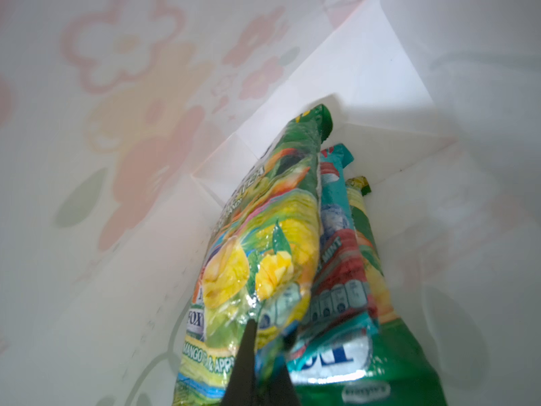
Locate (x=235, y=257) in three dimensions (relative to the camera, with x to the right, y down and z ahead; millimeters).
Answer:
(-16, 24, 104)

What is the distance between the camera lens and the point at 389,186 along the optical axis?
18.7cm

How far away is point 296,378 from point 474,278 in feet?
0.406

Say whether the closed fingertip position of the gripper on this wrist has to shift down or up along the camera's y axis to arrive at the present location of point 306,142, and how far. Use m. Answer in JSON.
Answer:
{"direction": "up", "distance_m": 0.083}

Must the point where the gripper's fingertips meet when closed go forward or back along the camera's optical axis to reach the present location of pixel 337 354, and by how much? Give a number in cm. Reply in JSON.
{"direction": "forward", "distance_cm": 3.0}

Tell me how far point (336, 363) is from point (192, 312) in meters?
0.082

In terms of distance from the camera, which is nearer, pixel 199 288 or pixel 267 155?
pixel 199 288

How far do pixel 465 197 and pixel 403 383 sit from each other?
117 millimetres

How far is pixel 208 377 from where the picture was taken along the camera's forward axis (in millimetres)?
101

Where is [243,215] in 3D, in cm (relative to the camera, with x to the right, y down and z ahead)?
(-1.5, 0.6, 11.8)

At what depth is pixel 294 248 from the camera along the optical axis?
9.0 centimetres

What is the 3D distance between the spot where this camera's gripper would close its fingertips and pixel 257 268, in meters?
0.024

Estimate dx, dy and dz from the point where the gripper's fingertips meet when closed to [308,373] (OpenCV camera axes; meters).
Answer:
(0.028, 0.043, 0.039)

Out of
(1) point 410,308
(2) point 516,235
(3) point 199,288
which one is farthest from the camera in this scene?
(1) point 410,308

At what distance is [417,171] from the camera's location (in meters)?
0.176

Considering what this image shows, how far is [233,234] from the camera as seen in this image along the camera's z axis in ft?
0.372

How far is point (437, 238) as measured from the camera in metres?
0.163

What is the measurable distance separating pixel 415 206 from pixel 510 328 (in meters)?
0.079

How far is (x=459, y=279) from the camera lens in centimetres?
15.1

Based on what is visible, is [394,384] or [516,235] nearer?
[394,384]

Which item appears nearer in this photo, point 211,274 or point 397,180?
point 211,274

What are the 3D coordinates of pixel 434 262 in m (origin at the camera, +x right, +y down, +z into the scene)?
(0.112, 0.038, 0.161)

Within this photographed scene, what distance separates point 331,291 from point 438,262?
3.30 inches

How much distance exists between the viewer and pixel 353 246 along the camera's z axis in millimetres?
141

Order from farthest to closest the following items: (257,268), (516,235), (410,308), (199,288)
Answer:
(410,308) > (516,235) > (199,288) > (257,268)

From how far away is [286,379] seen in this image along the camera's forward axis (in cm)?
6.4

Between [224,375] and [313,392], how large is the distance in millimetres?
67
